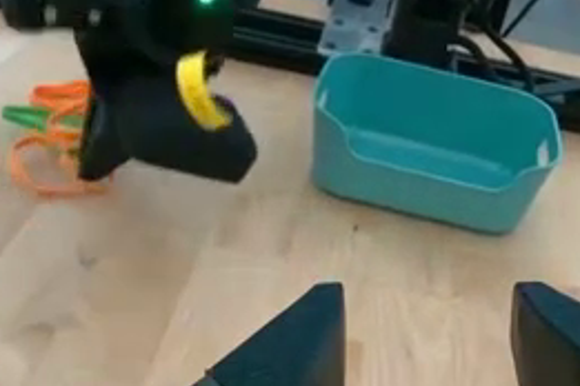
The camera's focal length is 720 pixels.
Q1. The camera is staying still. Which way should the teal basket at <434, 140> move so it's centred from side to side in the photo?
A1. left

Q2. Given a maximum jaw aperture of 22 cm, is the teal basket at <434, 140> too wide to be grasped between the jaws?
A2. no

